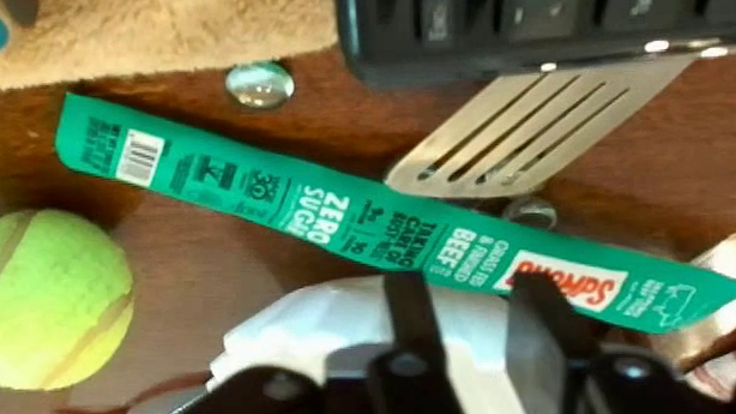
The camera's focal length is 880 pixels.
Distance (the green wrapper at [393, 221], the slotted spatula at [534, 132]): 6 cm
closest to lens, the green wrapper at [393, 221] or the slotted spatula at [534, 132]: The slotted spatula
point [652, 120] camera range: 27 cm
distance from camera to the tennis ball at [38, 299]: 28 cm
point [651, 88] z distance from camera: 25 cm
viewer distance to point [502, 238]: 30 cm
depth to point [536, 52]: 18 cm
